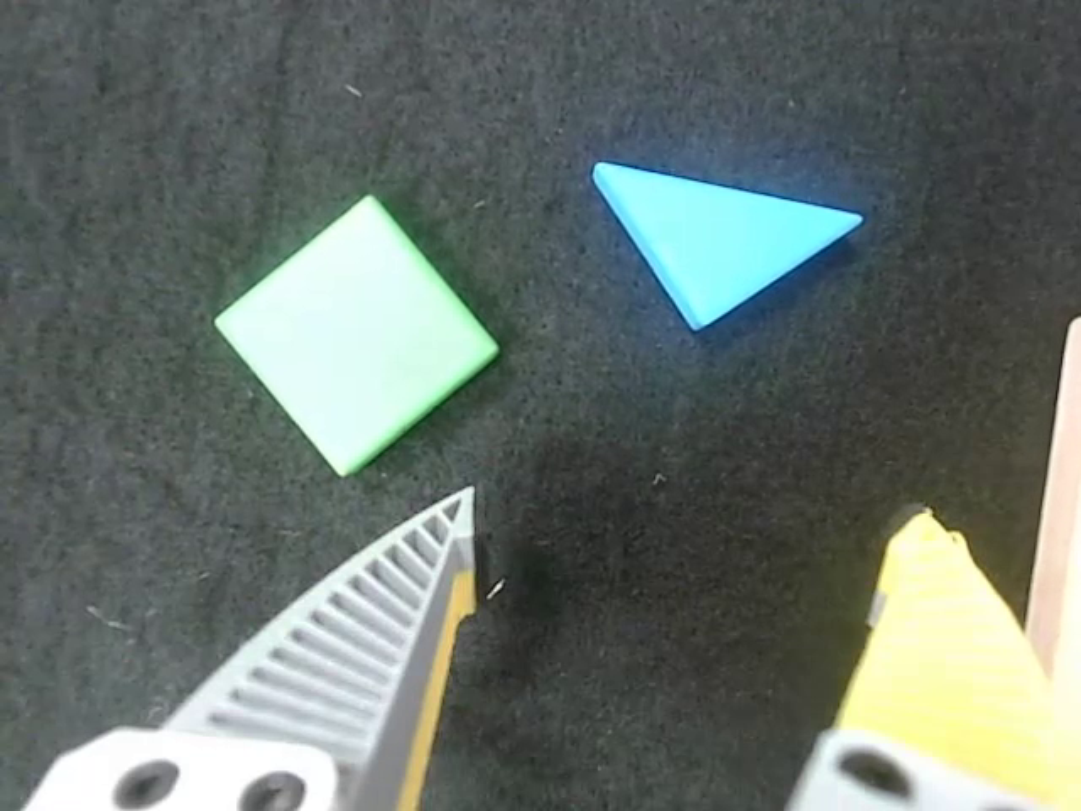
To list the green square ahead of the light blue triangle when naming things across the image from one edge to the other, which edge, right or left, do you begin at?
(A) right (B) left
B
Assuming the lens faces south, is the light blue triangle east or west of the green square?
(A) west (B) east
A
